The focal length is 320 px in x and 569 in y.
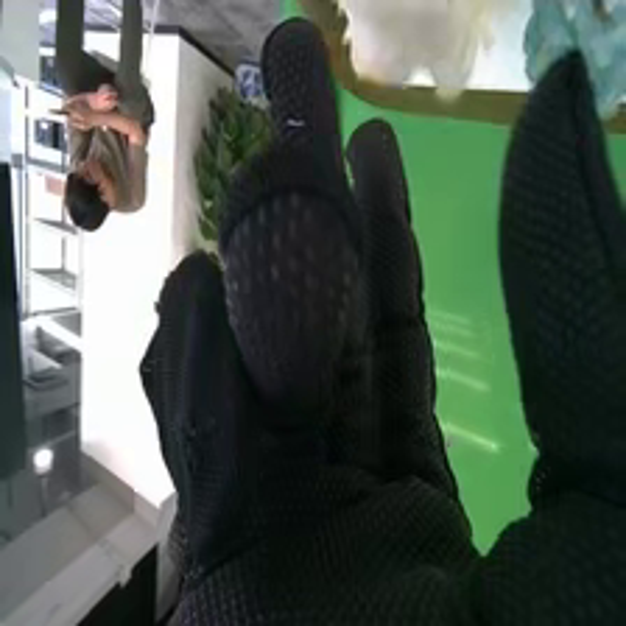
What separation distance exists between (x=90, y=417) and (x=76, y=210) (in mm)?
1629

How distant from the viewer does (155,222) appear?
102.61 inches

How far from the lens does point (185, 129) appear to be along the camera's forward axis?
256.6cm

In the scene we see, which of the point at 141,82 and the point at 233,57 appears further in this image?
the point at 233,57

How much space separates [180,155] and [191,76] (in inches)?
14.43

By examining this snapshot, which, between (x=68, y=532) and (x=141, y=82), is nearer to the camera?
(x=141, y=82)

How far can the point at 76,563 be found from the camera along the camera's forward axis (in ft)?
8.110

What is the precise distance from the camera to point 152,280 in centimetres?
265.0

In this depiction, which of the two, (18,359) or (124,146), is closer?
(18,359)

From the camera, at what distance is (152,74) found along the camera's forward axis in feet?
8.291

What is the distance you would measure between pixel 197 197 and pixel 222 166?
276 mm

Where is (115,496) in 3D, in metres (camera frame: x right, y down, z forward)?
(-1.846, 0.964, 2.890)

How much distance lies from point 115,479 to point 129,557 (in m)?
0.501

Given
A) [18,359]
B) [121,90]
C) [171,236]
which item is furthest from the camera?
[171,236]

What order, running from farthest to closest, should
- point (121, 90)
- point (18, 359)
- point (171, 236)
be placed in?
point (171, 236) > point (121, 90) > point (18, 359)

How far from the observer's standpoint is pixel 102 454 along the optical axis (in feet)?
9.499

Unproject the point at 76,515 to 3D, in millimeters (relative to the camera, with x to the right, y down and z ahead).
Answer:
(-2077, 1002, 2716)

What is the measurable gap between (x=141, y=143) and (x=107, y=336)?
134.1 cm

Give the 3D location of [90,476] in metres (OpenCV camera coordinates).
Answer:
(-2.119, 0.879, 2.944)

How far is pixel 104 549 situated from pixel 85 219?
5.432 feet

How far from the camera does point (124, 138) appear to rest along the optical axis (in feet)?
6.231

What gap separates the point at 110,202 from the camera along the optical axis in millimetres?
1904

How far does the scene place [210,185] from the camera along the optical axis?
2694 mm
